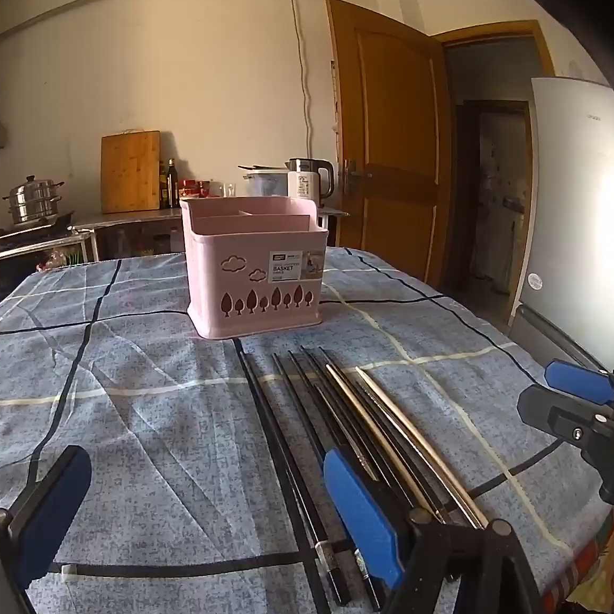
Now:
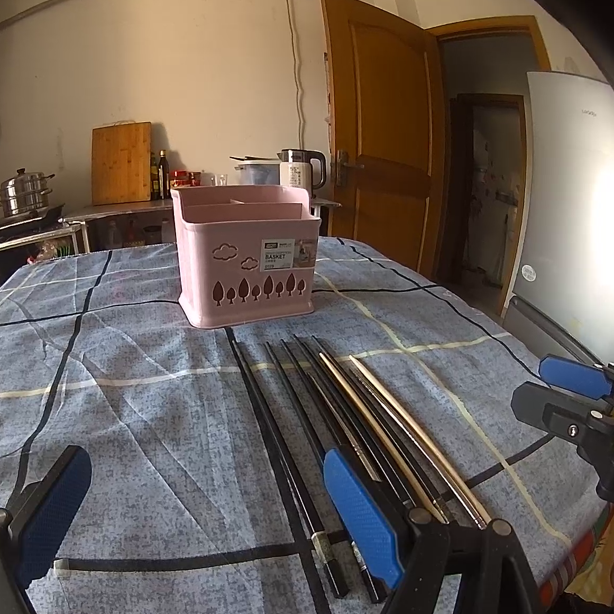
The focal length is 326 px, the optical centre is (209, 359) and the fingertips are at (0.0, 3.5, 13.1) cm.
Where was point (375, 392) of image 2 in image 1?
[380, 403]
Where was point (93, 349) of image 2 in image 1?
[103, 358]
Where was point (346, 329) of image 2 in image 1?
[352, 340]
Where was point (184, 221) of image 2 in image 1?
[193, 232]
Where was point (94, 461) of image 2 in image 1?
[102, 469]
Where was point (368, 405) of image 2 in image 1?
[374, 417]
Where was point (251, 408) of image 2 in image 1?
[258, 418]
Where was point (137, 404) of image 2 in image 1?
[145, 413]
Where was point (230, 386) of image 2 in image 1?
[238, 397]
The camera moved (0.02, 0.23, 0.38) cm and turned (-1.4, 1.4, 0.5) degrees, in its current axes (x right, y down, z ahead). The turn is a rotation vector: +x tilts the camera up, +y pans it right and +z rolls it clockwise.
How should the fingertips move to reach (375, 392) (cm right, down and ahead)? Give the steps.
In image 1: (380, 403)
Lens distortion: too large to triangulate
Depth by eye ≈ 23.7 cm
Right of the camera ≈ 13.4 cm
Down from the camera ≈ 2.6 cm
From the fingertips = (right, down, depth) - fingertips = (13.4, 2.6, 23.7) - (0.0, 3.5, 13.1) = (13.4, -0.9, 10.6) cm
Between the fingers? no
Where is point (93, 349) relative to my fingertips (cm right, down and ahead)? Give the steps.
In image 1: (103, 358)
Lens distortion: small
Corrected for the turn = (103, 358) rotated by (1.4, -1.4, -0.5) degrees = (94, 351)
Shift in y = 351 - 349 = 2 px, too small to triangulate
Depth by eye ≈ 30.6 cm
Right of the camera ≈ -11.3 cm
Down from the camera ≈ -1.0 cm
From the fingertips = (right, down, depth) - fingertips = (-11.3, -1.0, 30.6) - (0.0, 3.5, 13.1) = (-11.3, -4.5, 17.5) cm
Between the fingers? no
